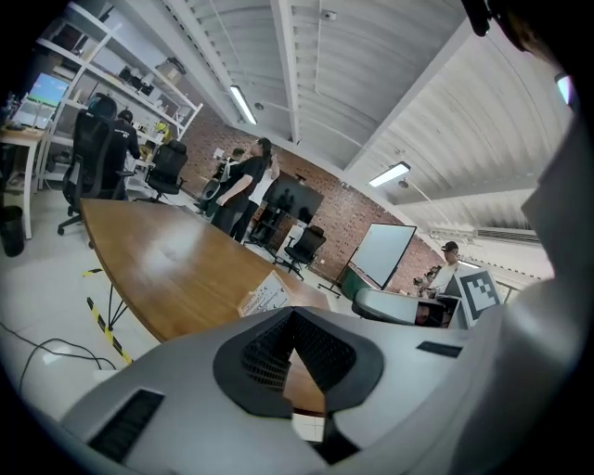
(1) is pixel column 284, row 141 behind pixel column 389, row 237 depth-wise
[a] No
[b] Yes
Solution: [b]
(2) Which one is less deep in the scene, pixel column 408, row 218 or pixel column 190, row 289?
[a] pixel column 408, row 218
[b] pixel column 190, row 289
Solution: [b]
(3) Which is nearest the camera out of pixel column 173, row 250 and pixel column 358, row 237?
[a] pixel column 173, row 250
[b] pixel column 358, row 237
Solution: [a]
